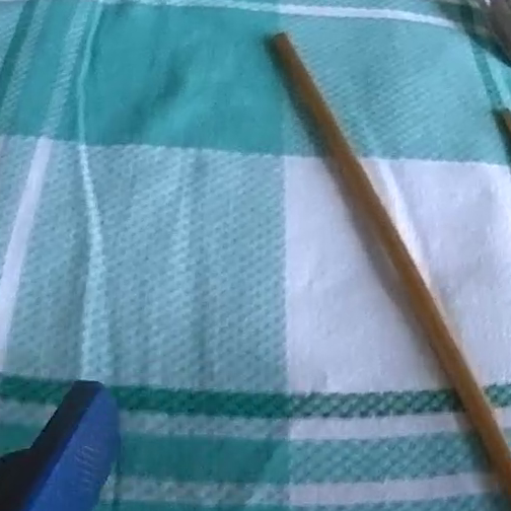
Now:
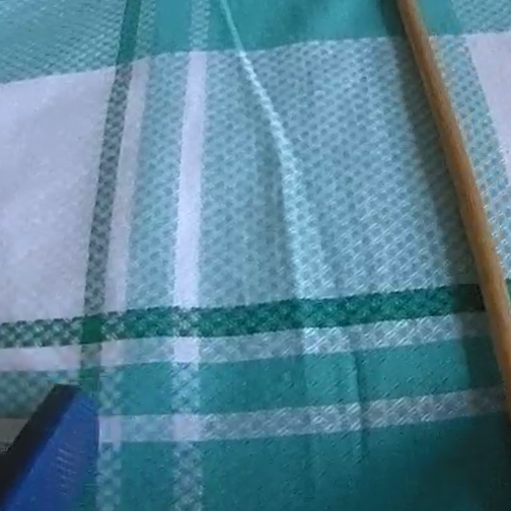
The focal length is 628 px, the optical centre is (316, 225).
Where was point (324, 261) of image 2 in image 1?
[108, 352]
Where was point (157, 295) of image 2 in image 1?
out of view
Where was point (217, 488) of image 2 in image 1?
out of view
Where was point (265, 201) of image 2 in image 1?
[71, 290]
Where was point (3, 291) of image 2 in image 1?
out of view
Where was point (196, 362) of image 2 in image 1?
out of view
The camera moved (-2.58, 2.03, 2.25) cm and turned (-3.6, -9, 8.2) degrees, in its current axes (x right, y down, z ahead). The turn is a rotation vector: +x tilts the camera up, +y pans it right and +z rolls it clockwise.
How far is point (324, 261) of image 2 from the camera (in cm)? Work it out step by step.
Match in image 1: (108, 352)
Lens distortion: too large to triangulate
Estimated depth ≈ 13.7 cm
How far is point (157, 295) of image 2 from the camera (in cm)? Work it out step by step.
Match in image 1: out of view, so can't triangulate
Estimated depth ≈ 13.3 cm
